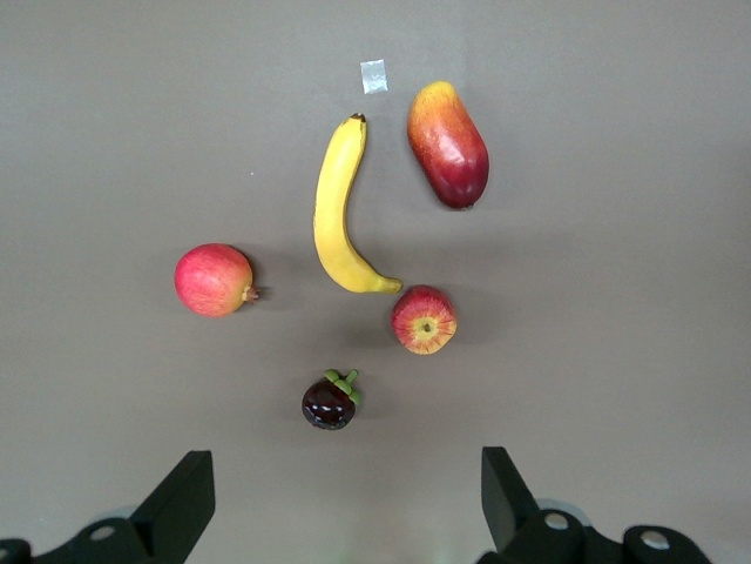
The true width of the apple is 6.6cm.
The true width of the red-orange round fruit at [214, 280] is 7.9cm.
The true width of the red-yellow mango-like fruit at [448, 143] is 6.1cm.
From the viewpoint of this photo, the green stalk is 52.1cm away.
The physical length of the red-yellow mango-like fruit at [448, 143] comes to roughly 11.6cm.
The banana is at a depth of 45.7cm.
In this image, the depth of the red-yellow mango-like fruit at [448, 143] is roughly 42.1cm.
